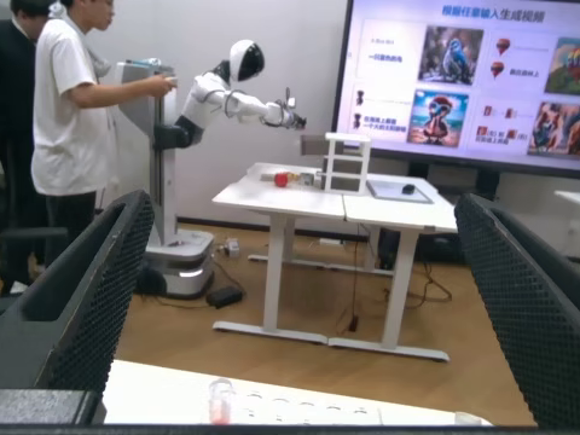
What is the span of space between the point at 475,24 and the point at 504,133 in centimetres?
76.5

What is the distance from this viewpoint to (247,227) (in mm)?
3609

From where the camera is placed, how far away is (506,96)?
274.3 cm

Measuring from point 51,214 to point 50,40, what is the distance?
2.311 ft

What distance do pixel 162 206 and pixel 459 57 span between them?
2.190m

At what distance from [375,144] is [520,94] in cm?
101.1

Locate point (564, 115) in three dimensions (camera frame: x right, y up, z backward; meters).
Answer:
(1.882, 0.700, -2.746)

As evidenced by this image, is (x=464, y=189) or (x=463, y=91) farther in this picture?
(x=464, y=189)

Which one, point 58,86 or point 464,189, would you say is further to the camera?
point 464,189

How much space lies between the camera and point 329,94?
3.106m

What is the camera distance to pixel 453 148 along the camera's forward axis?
289.8 cm

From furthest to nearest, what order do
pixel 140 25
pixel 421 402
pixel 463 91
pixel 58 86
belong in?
pixel 140 25 > pixel 463 91 > pixel 421 402 > pixel 58 86

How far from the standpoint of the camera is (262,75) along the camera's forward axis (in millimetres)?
3103

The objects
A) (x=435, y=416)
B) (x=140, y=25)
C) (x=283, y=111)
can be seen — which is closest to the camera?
(x=435, y=416)

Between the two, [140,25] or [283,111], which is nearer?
[283,111]

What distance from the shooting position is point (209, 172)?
135.44 inches

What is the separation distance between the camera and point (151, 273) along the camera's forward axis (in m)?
2.221

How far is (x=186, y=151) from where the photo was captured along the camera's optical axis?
3.397 meters

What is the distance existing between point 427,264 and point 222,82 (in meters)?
2.082

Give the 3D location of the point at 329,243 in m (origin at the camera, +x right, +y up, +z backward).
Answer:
(0.334, -0.224, -3.396)

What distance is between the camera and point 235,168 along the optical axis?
3.405 m

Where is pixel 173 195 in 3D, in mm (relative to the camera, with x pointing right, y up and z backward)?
(-706, 135, -2346)

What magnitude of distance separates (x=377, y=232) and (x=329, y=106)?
1.090 metres
